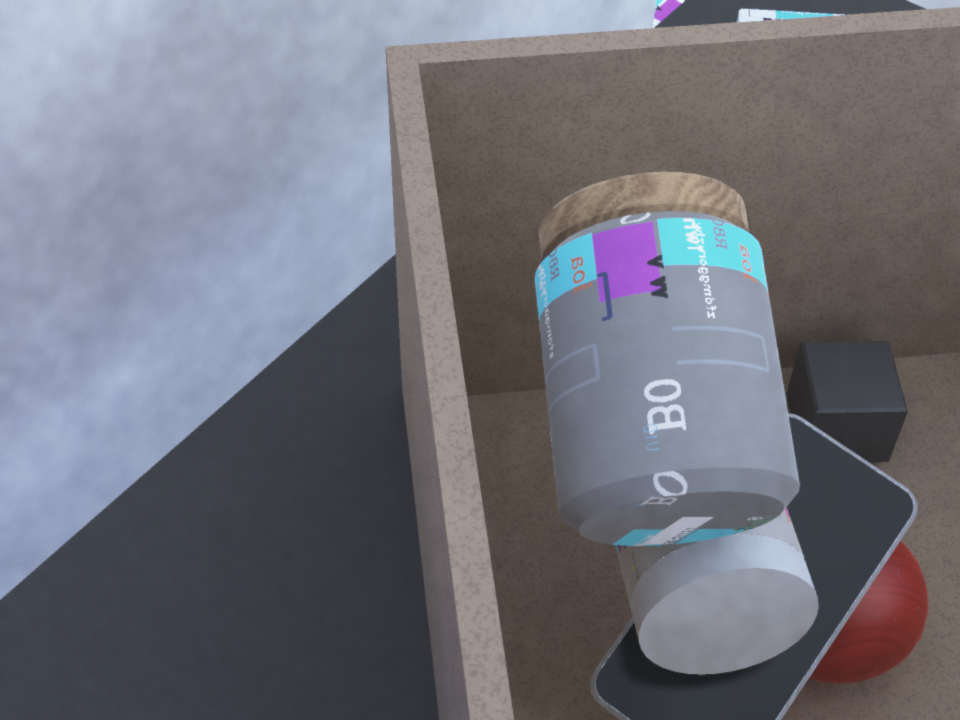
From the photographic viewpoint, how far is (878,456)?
0.731m

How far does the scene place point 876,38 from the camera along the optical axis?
61.0 centimetres

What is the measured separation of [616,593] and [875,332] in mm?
199

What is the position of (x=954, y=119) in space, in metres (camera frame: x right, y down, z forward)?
(0.208, -0.105, 0.651)

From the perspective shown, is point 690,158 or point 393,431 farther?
point 393,431

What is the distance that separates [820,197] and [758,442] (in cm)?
24.2

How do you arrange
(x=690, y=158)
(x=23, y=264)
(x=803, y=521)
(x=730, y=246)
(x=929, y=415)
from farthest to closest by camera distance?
(x=929, y=415) > (x=23, y=264) > (x=690, y=158) > (x=803, y=521) > (x=730, y=246)

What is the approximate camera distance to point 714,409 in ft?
1.530

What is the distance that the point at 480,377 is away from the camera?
0.750 meters

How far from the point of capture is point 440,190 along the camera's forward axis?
2.121 ft

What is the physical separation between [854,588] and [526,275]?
207mm

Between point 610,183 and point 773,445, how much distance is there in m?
0.103

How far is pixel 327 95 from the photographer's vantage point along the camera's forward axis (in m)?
0.843

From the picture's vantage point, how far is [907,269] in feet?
2.379

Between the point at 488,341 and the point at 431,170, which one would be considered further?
the point at 488,341

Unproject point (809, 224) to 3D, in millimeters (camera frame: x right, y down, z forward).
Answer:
(153, -63, 692)

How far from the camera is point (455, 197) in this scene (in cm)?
65.1
